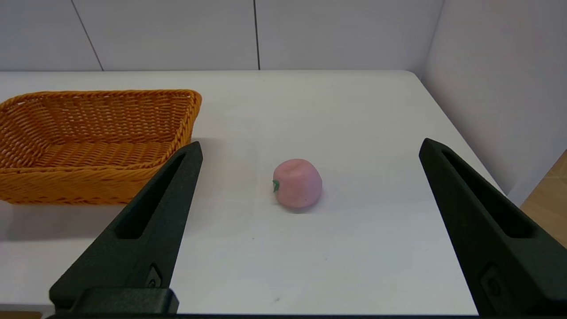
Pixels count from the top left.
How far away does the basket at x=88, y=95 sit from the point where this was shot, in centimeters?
Approximately 42.3 centimeters
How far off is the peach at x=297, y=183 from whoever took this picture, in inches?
Approximately 12.8 inches
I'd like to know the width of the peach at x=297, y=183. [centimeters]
Approximately 5.9 centimeters
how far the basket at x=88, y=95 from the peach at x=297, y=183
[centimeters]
Approximately 34.4 centimeters
